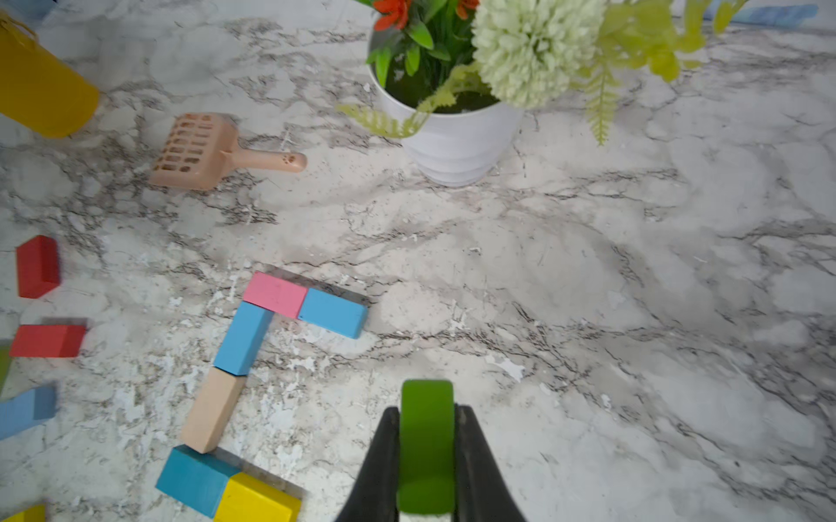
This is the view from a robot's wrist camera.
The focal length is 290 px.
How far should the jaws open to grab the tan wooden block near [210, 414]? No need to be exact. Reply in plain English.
The tan wooden block near [210, 414] has a width of 0.03 m.

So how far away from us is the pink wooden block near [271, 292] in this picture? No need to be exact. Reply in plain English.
The camera is separated from the pink wooden block near [271, 292] by 0.28 m.

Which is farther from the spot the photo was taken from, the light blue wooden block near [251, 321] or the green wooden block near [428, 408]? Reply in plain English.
Of the two, the light blue wooden block near [251, 321] and the green wooden block near [428, 408], the farther is the light blue wooden block.

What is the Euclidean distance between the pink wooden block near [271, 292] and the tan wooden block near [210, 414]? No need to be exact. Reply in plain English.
Measured in 3D, the distance from the pink wooden block near [271, 292] to the tan wooden block near [210, 414] is 0.11 m.

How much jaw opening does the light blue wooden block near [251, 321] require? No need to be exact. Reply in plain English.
The physical width of the light blue wooden block near [251, 321] comes out to 0.03 m.

